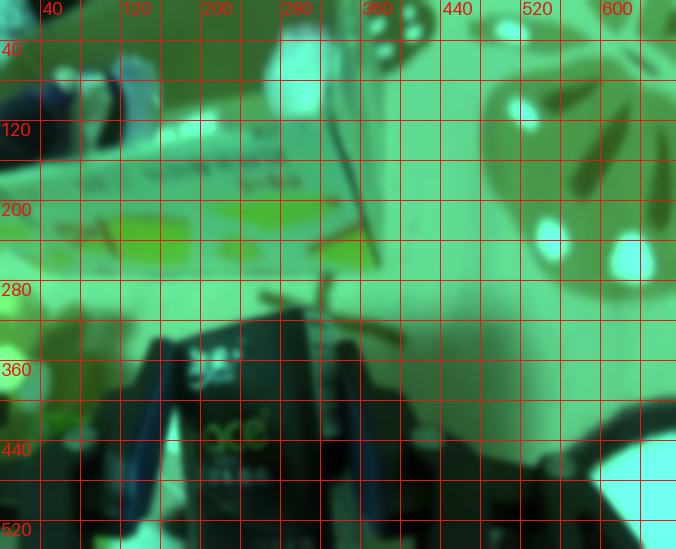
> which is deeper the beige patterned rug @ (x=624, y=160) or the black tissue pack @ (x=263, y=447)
beige patterned rug
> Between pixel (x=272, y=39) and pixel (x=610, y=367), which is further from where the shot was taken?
pixel (x=272, y=39)
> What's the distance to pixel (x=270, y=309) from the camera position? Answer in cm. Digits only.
22.9
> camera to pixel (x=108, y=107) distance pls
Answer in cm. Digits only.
19.4
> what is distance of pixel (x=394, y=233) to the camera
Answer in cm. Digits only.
22.9
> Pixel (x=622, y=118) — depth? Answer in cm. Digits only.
22.2
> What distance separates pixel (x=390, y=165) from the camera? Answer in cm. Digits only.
24.7
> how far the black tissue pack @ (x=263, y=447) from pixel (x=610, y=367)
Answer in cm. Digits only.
15.9
